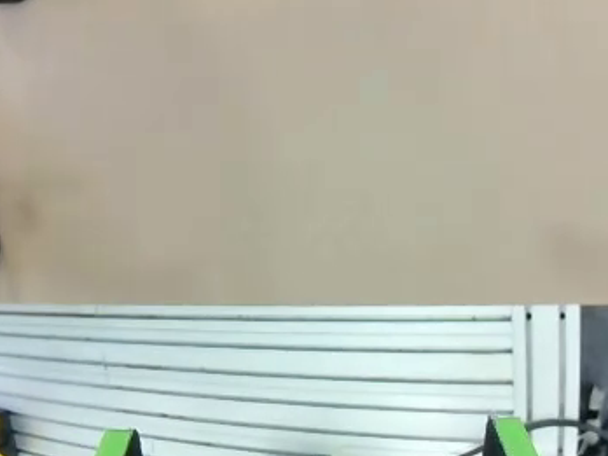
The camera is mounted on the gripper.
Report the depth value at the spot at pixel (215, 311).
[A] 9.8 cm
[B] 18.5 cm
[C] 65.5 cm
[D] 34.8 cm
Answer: [C]
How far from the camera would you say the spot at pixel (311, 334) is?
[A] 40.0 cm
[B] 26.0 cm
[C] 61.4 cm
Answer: [C]
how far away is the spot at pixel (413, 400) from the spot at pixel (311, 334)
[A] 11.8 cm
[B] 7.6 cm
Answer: [A]
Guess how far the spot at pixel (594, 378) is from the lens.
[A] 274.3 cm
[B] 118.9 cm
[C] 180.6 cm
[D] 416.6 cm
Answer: [B]
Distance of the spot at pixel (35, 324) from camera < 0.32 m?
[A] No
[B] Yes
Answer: [A]
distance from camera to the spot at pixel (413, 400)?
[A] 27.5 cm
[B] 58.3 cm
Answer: [B]
